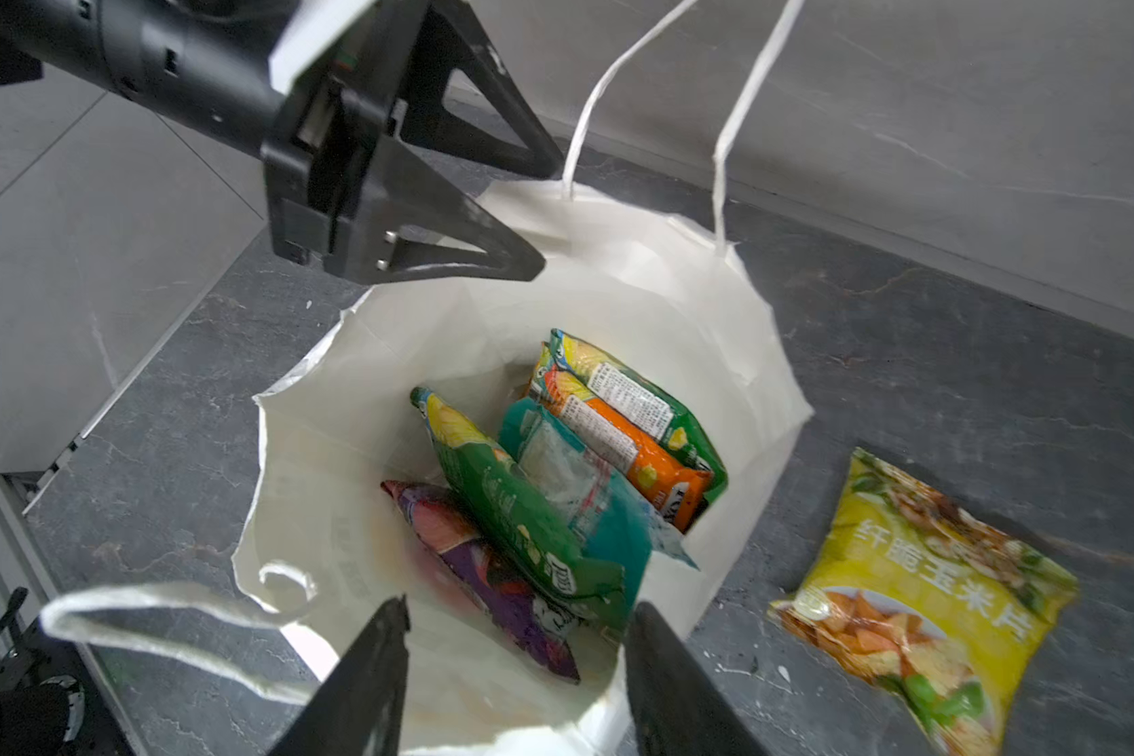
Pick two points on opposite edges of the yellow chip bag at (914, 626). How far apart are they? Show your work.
Actual size ≈ 12.8 cm
Edges: (881, 685), (975, 519)
Size in pixels = √((975 - 881)² + (685 - 519)²) = 191 px
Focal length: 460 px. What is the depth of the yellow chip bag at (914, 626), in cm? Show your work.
Depth = focal length × actual size / size in pixels = 460 × 12.8 / 191 = 30.8 cm
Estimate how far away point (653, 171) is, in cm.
50.4
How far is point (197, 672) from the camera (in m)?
0.411
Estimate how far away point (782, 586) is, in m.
0.337
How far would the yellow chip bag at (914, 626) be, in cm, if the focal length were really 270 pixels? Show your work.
Depth = focal length × actual size / size in pixels = 270 × 12.8 / 191 = 18.1 cm
